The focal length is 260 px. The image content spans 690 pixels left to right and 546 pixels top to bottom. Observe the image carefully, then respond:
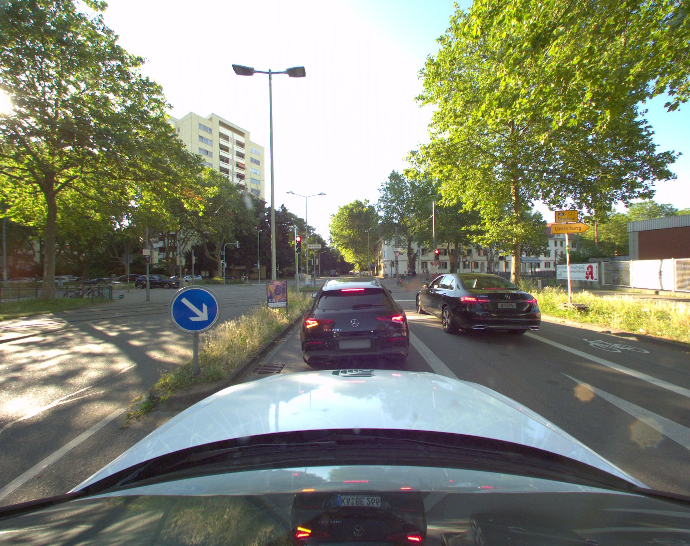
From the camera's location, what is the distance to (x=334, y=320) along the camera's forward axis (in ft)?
12.4

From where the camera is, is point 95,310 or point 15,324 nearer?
point 15,324

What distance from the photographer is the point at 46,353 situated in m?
5.50

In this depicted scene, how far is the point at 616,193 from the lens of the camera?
47.9 feet

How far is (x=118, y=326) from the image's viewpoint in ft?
26.9

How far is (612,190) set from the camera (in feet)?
42.2

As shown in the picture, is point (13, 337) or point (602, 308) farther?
point (602, 308)

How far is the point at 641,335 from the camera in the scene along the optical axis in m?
5.73

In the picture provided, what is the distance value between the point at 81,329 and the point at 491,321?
38.1ft

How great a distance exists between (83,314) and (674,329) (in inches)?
762

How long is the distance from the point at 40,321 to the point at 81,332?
3.98 metres

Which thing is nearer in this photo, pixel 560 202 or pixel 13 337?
pixel 13 337

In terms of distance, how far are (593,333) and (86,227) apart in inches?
1104

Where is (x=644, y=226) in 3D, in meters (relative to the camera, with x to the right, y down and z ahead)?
(22.67, -3.42, 19.89)

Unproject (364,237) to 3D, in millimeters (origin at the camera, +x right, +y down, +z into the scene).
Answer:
(3643, -8086, 63034)

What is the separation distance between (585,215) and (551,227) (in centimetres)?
986

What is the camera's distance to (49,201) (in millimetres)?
13658

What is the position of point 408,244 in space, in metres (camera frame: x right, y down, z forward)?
(10.63, -4.75, 46.85)

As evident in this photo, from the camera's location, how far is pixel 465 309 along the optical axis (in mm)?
5398

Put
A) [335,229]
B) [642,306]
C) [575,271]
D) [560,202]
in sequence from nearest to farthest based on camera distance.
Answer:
[642,306] < [560,202] < [575,271] < [335,229]

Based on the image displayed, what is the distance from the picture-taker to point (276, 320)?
254 inches

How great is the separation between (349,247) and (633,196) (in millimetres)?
52904

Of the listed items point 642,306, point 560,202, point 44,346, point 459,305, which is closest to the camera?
point 459,305
